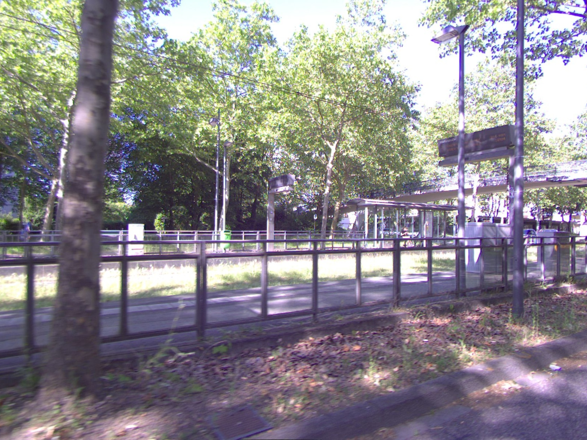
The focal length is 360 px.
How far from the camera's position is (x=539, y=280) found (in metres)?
7.38

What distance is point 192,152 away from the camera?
2838 centimetres

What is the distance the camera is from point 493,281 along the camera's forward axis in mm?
6538

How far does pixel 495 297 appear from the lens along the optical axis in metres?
6.24

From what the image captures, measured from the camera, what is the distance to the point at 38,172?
1061 inches

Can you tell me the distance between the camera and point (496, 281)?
21.7ft

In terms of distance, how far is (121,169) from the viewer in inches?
1194

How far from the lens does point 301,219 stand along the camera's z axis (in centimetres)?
4700

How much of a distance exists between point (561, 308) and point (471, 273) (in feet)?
5.03

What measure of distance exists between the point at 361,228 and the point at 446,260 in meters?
6.16

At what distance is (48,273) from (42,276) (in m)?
0.38

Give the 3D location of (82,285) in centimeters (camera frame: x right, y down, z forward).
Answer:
(-455, 135, 761)

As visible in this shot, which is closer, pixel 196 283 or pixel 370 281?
pixel 370 281

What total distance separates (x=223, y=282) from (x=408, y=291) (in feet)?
14.9

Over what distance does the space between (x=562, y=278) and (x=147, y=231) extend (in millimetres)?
12678

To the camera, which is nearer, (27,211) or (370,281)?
(370,281)

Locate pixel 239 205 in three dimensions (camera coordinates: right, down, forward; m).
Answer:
(-5.72, -1.47, 38.07)

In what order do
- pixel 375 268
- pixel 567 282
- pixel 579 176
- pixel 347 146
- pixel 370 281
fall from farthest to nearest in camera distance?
1. pixel 579 176
2. pixel 347 146
3. pixel 375 268
4. pixel 567 282
5. pixel 370 281

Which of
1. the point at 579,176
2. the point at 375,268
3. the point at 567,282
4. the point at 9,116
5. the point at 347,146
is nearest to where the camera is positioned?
the point at 567,282

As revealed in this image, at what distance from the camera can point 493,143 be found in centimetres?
795

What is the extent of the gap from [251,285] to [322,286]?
2.31 metres

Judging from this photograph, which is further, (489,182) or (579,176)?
(489,182)

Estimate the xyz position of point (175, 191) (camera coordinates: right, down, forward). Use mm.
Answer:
(-12054, -2741, 36265)
